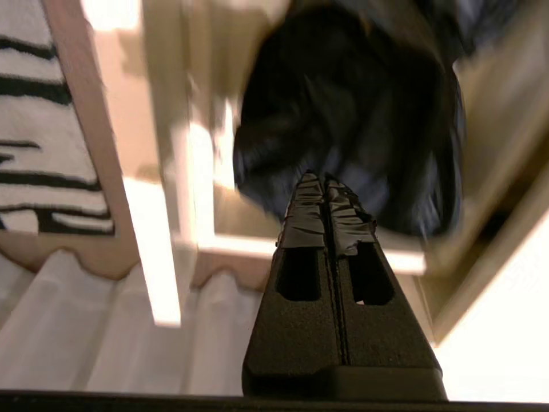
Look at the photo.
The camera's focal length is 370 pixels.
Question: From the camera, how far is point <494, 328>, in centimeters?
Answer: Around 24.1 centimeters

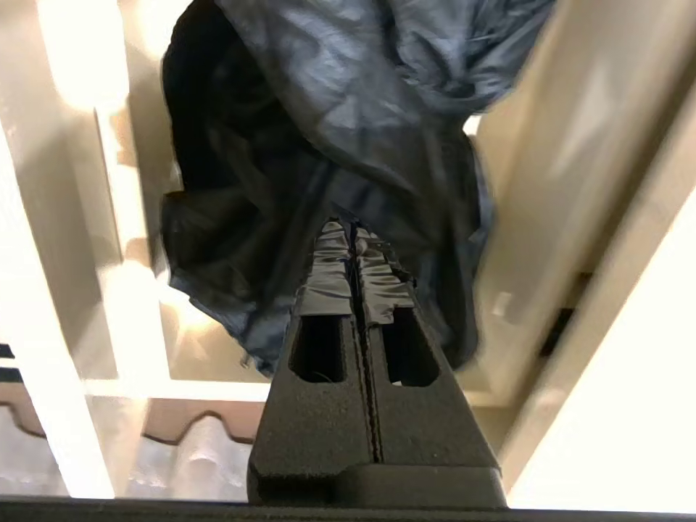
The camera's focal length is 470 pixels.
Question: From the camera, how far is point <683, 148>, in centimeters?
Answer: Around 13.1 centimeters

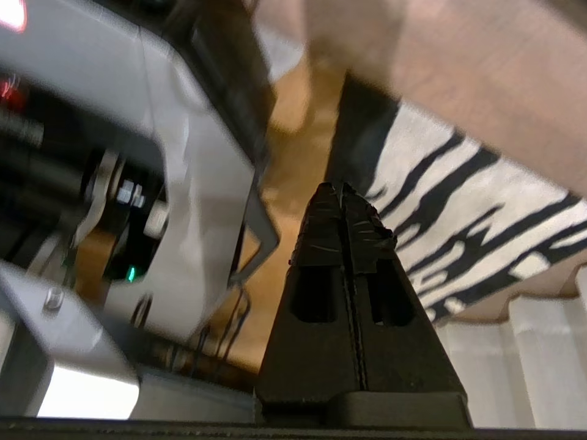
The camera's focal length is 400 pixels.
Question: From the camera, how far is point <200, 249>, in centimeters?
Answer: Around 46.5 centimeters

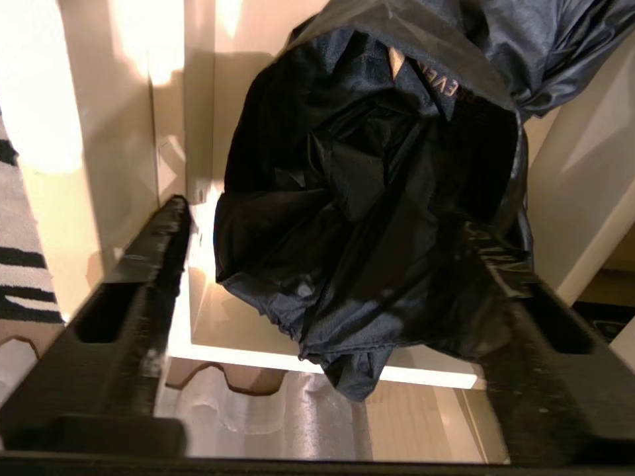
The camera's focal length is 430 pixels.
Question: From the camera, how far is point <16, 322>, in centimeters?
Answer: Around 70.4 centimeters

